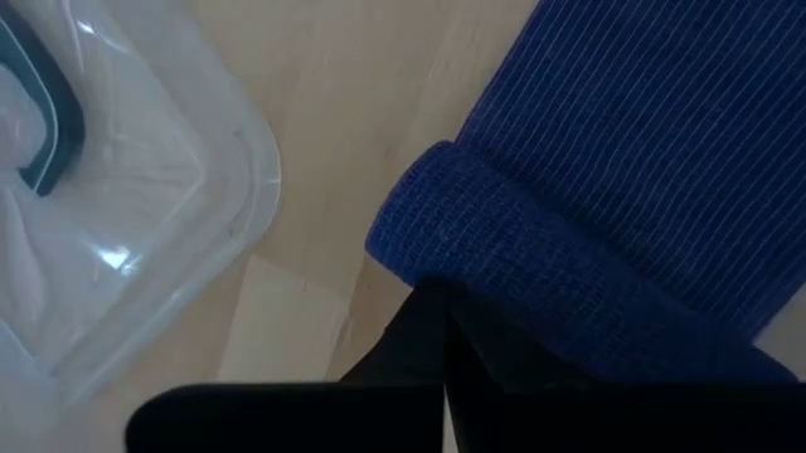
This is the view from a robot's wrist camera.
in-plane offset from the gripper's centerline to the cloth @ 631,140:
Right: 46mm, then up: 42mm.
forward gap from fingertips along the gripper's pointing direction to the cloth @ 631,140:
7mm.
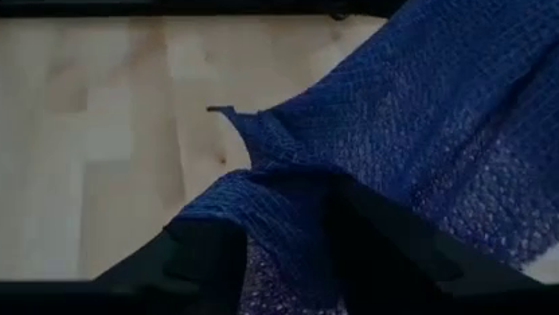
in-plane offset from the gripper's centerline to the fabric @ 489,112:
Right: 51mm, then up: 19mm.
forward gap from fingertips along the gripper's pointing direction to the fabric @ 489,112:
5mm.
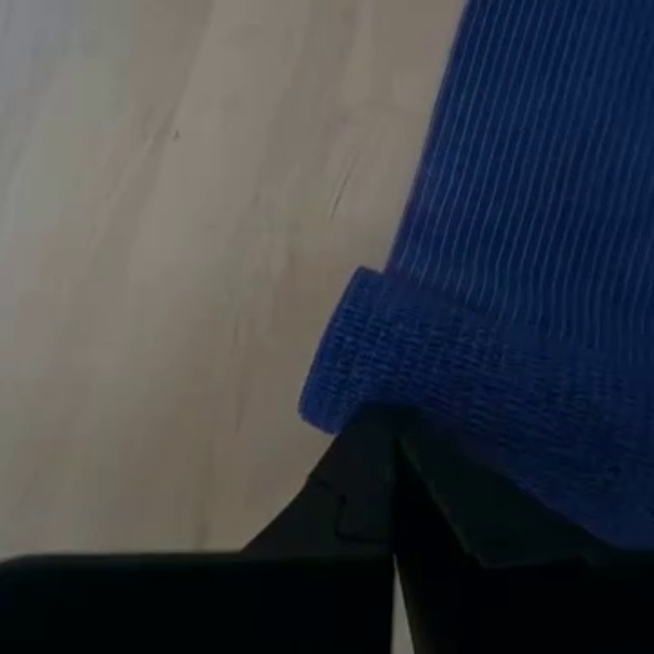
in-plane offset from the gripper's centerline to the cloth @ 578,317:
Right: 45mm, then up: 13mm.
forward gap from fingertips along the gripper's pointing direction to the cloth:
32mm.
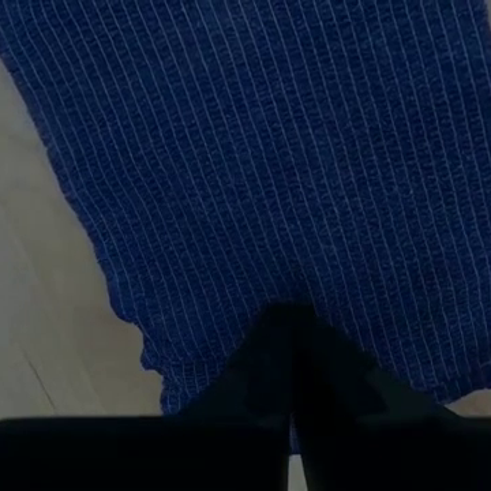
in-plane offset from the gripper's centerline to the cloth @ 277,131:
Left: 6mm, then up: 46mm.
